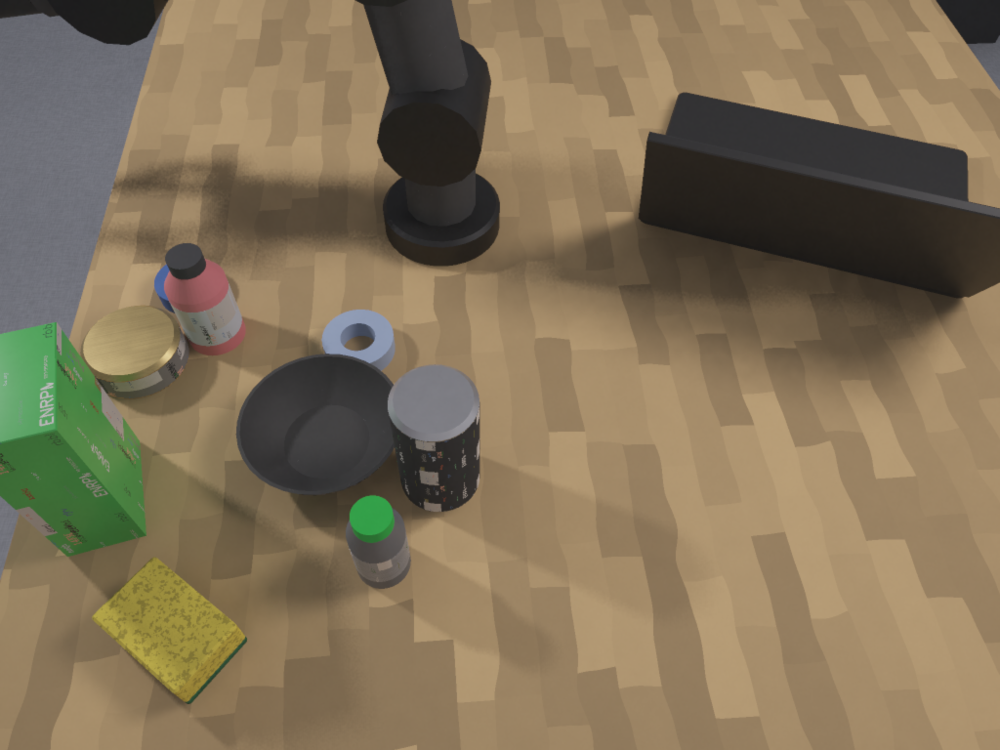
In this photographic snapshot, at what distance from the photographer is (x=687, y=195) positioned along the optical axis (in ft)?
2.409

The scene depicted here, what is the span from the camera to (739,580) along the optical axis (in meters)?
0.624

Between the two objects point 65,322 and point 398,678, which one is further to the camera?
point 65,322

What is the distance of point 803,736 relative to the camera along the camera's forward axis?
55.9 centimetres

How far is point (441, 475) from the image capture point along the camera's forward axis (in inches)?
23.45

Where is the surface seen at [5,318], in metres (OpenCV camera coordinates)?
(-1.150, -0.131, 1.853)

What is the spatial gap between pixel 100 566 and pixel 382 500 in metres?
0.243

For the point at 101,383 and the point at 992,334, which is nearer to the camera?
the point at 101,383

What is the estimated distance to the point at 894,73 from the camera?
100.9 cm

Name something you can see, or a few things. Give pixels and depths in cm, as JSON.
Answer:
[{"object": "laptop", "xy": [820, 199], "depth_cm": 65.6}, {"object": "bowl", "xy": [316, 425], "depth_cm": 69.2}]

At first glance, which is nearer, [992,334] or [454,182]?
[454,182]

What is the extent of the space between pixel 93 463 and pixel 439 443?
0.240 m

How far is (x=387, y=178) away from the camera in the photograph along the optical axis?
0.880 metres

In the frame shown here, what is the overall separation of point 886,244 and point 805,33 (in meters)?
0.485

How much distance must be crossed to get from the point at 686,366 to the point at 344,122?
0.496m

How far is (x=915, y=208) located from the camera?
0.620 meters

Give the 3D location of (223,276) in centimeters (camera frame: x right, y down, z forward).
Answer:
(-24.1, -8.5, 69.4)

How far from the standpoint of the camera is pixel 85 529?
60.1 centimetres
